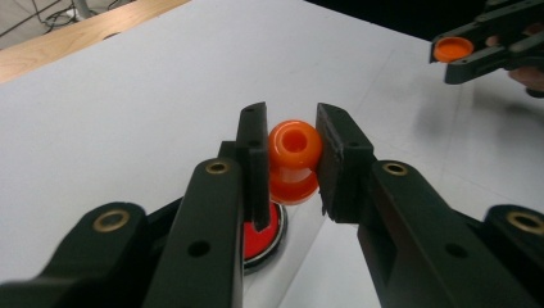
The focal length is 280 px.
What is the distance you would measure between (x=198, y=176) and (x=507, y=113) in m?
0.379

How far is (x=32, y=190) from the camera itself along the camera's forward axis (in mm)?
190

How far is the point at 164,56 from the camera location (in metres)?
0.320

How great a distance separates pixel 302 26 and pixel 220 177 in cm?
39.1

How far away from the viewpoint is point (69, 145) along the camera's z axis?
0.722ft

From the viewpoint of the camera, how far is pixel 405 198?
6.2 centimetres

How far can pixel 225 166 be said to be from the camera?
0.074 metres

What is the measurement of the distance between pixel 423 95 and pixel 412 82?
0.081 feet

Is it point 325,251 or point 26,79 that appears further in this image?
point 26,79

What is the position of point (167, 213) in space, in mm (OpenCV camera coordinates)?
(-26, 15, 71)

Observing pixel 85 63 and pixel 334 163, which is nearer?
pixel 334 163

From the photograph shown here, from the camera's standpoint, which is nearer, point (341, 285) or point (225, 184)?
point (225, 184)

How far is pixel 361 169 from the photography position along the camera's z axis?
79mm

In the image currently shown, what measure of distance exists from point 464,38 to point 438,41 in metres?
0.027

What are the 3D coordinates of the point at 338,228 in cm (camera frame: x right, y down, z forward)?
(4.8, 5.3, 19.6)

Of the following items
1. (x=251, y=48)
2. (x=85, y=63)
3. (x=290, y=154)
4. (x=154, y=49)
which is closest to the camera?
(x=290, y=154)

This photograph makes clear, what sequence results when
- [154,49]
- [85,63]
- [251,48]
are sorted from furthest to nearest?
[251,48]
[154,49]
[85,63]

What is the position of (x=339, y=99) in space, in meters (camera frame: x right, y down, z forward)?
(0.074, -0.058, 0.297)

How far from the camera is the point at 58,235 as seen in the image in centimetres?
17.2

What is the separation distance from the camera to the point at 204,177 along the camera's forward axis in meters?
0.069

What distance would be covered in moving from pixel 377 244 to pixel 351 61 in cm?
32.4

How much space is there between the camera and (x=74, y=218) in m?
0.180

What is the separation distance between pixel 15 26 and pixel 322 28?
2047mm
